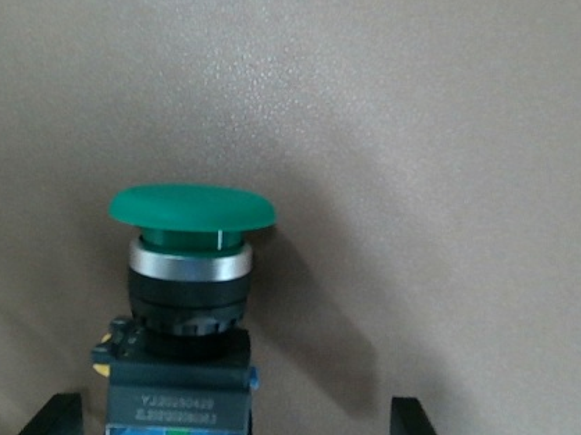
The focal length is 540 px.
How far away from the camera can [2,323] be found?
14.5 centimetres

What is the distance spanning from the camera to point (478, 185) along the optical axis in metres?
0.15

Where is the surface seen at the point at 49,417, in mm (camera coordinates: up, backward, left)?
(-50, -133, 61)

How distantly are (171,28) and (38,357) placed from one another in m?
0.10

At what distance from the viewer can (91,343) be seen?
148mm

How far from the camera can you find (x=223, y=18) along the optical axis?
0.461ft

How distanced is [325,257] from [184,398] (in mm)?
53

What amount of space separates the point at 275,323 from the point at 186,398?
3.6 centimetres

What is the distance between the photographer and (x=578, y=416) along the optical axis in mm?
160

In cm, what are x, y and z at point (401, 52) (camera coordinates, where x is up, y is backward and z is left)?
(4.4, -14.5, -3.0)

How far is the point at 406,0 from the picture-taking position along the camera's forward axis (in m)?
0.14

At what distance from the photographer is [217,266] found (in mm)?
120

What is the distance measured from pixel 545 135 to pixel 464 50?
1.29 inches

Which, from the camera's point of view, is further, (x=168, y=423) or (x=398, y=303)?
(x=398, y=303)

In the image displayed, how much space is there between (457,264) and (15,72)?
0.428 feet

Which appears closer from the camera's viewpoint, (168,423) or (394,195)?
(168,423)

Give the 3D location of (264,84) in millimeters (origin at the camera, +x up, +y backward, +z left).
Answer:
(36, -143, 7)

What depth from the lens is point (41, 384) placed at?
0.485 ft

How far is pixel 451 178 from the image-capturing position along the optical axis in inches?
5.89

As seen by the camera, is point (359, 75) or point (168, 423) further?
point (359, 75)
